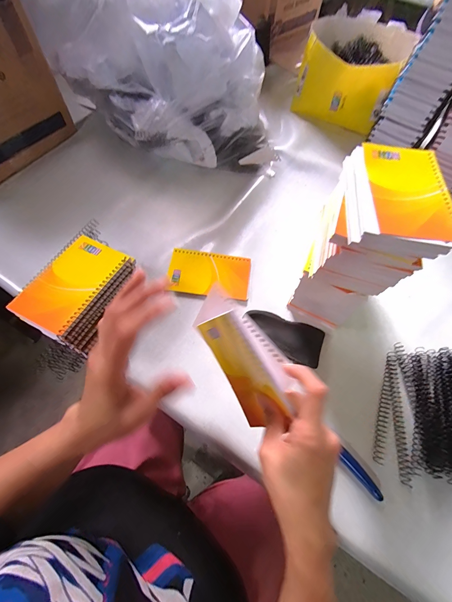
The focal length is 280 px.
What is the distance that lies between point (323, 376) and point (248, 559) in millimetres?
273

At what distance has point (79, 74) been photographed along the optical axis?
21.72 inches

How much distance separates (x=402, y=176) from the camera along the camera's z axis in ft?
0.96

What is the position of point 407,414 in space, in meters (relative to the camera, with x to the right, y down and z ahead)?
(0.234, 0.147, 0.360)

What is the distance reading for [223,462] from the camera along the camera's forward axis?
0.98 meters

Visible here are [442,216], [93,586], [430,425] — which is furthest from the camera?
[430,425]

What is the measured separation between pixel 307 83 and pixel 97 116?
0.47 metres

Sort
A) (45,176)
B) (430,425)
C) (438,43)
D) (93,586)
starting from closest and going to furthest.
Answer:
(93,586) < (430,425) < (438,43) < (45,176)

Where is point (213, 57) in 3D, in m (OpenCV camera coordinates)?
(-0.021, -0.413, 0.473)

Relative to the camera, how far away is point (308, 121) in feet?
2.17

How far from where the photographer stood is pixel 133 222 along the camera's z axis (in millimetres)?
513

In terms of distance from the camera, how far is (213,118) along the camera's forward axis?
0.52 m

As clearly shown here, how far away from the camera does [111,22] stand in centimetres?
48.4

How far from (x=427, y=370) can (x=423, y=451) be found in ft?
0.35

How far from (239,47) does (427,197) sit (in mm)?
433

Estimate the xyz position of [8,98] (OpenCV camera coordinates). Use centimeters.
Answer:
(-36.7, -34.2, 47.1)

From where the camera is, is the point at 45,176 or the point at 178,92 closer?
the point at 178,92

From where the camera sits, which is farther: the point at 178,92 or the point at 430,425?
the point at 178,92

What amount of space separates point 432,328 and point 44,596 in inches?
20.96

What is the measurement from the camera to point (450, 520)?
31.3 centimetres

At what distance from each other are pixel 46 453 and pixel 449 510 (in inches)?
17.03

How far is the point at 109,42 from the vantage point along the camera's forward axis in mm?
509
